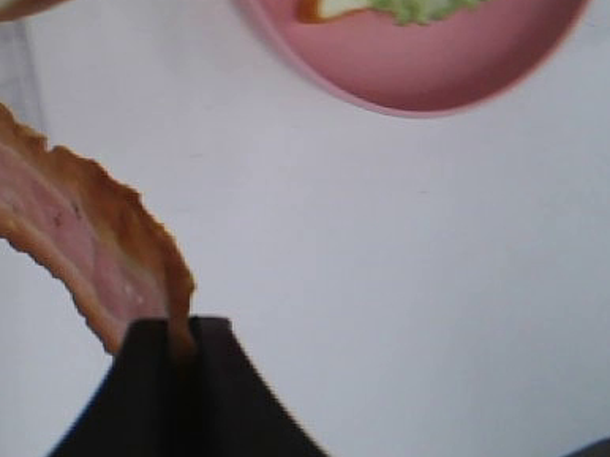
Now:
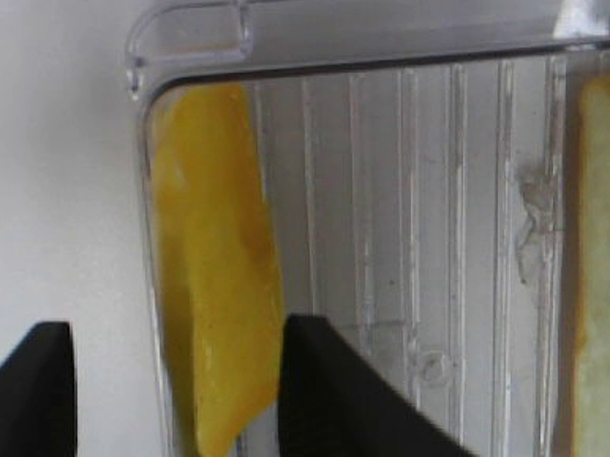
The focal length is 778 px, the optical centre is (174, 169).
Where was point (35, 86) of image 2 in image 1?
out of view
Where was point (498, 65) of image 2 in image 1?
out of view
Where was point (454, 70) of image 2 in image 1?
out of view
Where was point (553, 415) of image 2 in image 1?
out of view
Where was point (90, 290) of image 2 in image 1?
out of view
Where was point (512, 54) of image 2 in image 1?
out of view
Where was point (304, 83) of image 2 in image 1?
out of view
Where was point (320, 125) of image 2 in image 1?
out of view
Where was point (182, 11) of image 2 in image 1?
out of view
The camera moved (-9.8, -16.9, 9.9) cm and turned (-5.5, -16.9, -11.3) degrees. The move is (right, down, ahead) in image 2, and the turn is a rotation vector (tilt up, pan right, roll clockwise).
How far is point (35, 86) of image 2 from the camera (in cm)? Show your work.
Same point in image 1: out of view, so can't triangulate
Depth: about 18.1 cm
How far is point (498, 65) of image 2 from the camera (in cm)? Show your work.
Same point in image 1: out of view, so can't triangulate
Depth: about 18.2 cm
